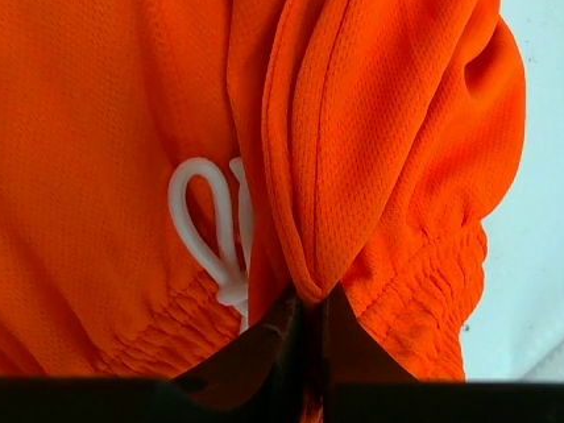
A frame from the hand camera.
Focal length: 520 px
Tell me the distance from the viewpoint to the spot at (x=343, y=340). Give it in centimeters. Just the number.
9.5
Is the elastic waistband @ (x=430, y=291) in front of the spot at (x=539, y=264), as seen from the camera?
yes
Length of the straight line joining the spot at (x=430, y=254) and the elastic waistband @ (x=430, y=291)? Give it in centimeters. Just the number.
1.4
Which is farther from the spot the photo was taken from, the white drawstring @ (x=212, y=239) or the spot at (x=281, y=227)?
white drawstring @ (x=212, y=239)
Quick one: depth of the spot at (x=252, y=152)? Give it in centimeters. Just the number.
16.5
how far apart the white drawstring @ (x=212, y=239) and the spot at (x=343, y=340)
Give it in centimeters. Just the number.
10.0
I want to know how far the spot at (x=430, y=254) is from the camera. Give it in centimeters. Just the number.
18.7
